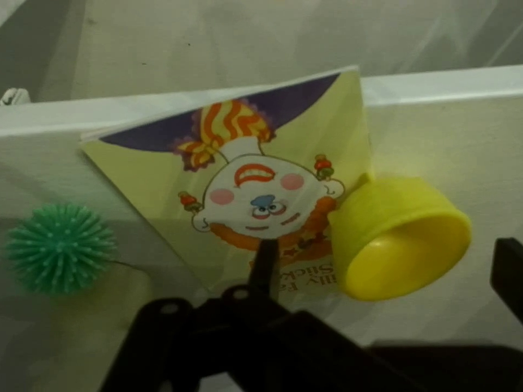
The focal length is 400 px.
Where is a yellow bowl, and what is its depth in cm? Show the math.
Location: (389, 222)
Opposite edges: (332, 245), (470, 228)
Apparent span = sqrt((470 - 332)**2 + (245 - 228)**2) = 139 px
Actual span ~ 5.6 cm
Depth = focal length * actual span / apparent span = 400 * 5.6 / 139 = 16.1 cm
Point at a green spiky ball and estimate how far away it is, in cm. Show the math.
Location: (60, 246)
Opposite edges: (31, 216), (90, 286)
Apparent span = sqrt((90 - 31)**2 + (286 - 216)**2) = 92 px
Actual span ~ 3.6 cm
Depth = focal length * actual span / apparent span = 400 * 3.6 / 92 = 15.7 cm
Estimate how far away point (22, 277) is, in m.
0.16
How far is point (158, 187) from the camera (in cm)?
16.4
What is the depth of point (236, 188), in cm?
17.1
